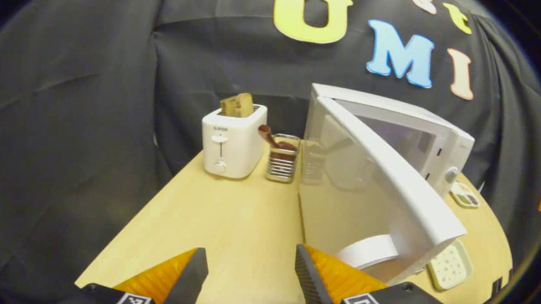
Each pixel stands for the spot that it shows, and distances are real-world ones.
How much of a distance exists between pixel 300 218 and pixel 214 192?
22.0cm

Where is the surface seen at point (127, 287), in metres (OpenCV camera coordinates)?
(-0.074, 0.080, 0.063)

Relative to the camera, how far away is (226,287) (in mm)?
256

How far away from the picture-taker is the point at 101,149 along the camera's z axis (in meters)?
0.538

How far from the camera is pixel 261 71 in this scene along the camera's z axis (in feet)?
2.497

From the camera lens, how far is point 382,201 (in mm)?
136

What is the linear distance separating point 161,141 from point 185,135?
13.9 centimetres

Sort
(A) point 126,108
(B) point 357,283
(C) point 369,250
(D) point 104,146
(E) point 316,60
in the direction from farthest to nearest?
(E) point 316,60
(A) point 126,108
(D) point 104,146
(C) point 369,250
(B) point 357,283

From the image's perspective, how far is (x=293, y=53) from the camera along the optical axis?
2.398 feet

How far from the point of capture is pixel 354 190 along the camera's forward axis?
0.189 metres

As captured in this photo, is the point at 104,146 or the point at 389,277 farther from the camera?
the point at 104,146

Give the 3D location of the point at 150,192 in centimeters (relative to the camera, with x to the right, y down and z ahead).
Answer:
(-56.3, 20.7, 82.1)

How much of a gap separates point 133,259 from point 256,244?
238mm

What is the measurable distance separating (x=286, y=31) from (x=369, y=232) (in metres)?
0.834

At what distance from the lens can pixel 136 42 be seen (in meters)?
0.575

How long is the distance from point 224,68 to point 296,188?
0.601 meters

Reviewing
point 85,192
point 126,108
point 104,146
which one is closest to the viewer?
point 85,192

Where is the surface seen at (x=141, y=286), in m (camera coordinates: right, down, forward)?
(-0.067, 0.080, 0.069)

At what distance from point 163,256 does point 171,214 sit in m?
0.121

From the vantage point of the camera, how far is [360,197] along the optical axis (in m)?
0.173

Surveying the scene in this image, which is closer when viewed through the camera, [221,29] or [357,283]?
[357,283]

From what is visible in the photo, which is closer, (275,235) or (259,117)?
(275,235)

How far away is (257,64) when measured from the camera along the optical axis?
29.54 inches
